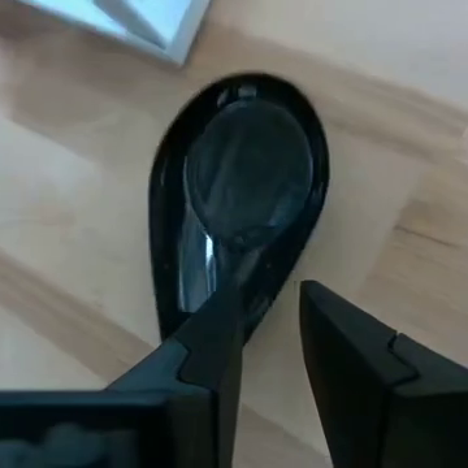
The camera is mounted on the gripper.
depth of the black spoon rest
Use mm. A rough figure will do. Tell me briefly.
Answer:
Depth: 115 millimeters.
